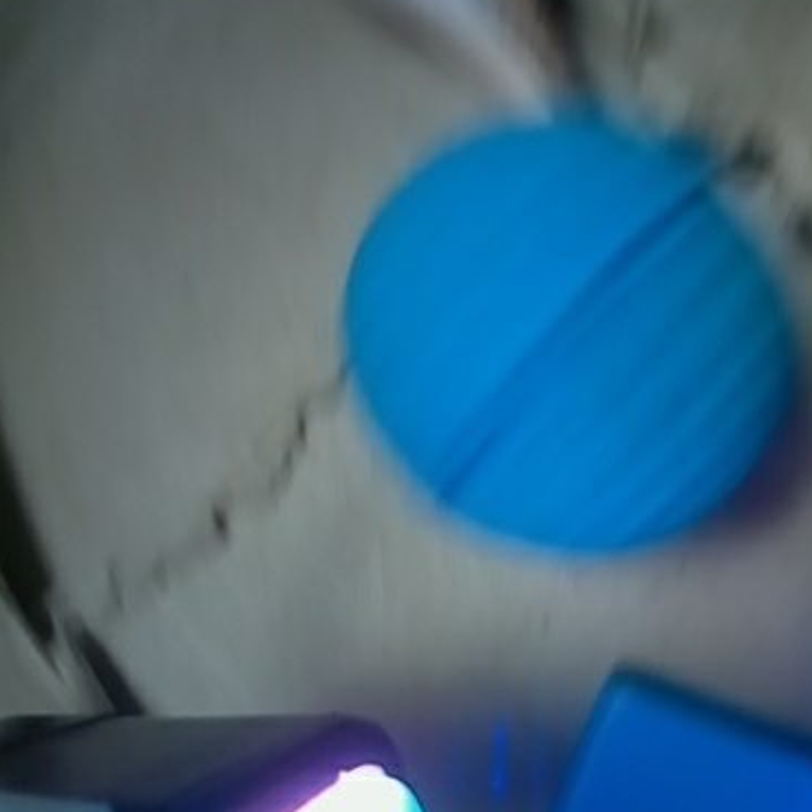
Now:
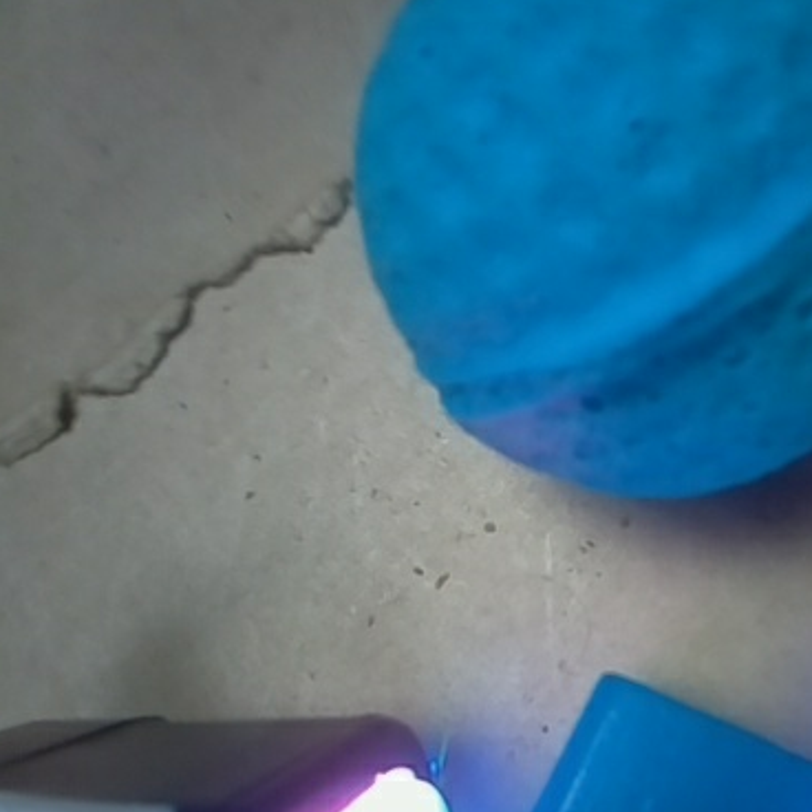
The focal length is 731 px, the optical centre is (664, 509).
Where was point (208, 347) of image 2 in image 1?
[324, 458]
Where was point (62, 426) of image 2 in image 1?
[219, 532]
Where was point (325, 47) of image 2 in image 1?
[367, 171]
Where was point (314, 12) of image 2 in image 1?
[349, 135]
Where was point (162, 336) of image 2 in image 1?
[283, 451]
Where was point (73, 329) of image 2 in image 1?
[206, 451]
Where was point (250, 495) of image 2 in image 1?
[383, 576]
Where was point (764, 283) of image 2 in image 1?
moved
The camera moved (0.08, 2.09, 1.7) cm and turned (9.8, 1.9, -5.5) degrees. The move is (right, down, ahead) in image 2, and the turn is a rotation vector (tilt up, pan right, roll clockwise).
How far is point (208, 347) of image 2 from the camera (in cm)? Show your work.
In image 1: (324, 458)
Lens distortion: too large to triangulate
Estimated depth ≈ 7.1 cm
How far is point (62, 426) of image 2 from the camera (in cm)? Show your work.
In image 1: (219, 532)
Lens distortion: too large to triangulate
Estimated depth ≈ 6.9 cm
